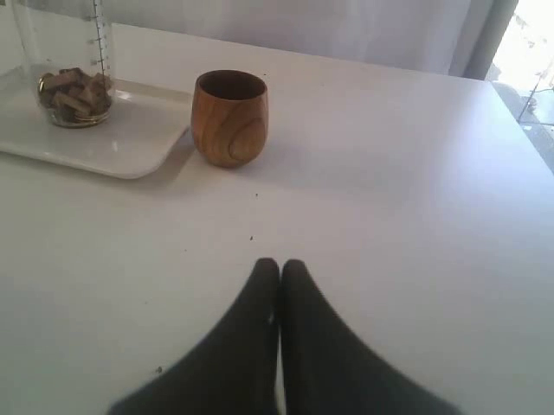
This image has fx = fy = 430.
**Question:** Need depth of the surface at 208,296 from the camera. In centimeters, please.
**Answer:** 29.2

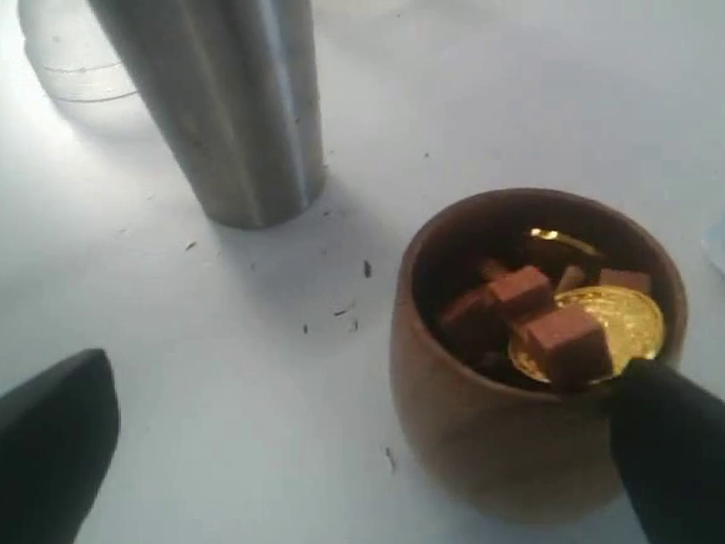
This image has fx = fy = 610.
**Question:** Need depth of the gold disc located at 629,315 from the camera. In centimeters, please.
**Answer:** 13.6

